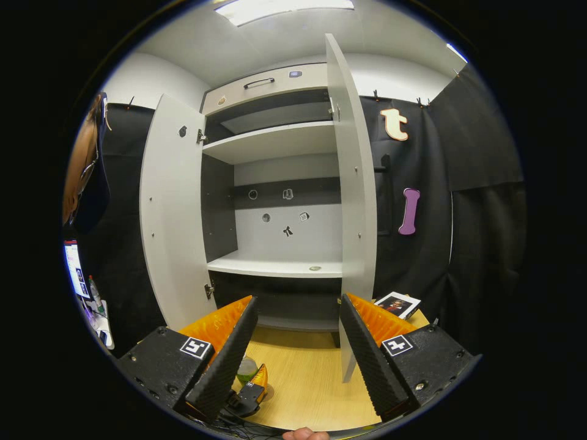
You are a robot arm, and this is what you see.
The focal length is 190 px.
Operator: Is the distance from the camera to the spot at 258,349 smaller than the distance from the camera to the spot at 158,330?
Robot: no
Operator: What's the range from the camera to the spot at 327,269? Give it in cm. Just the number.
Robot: 48.6
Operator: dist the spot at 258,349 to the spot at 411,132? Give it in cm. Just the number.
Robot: 142.9
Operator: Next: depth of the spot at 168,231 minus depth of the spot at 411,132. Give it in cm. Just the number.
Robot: -38.0
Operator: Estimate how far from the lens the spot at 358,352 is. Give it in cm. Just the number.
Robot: 8.0
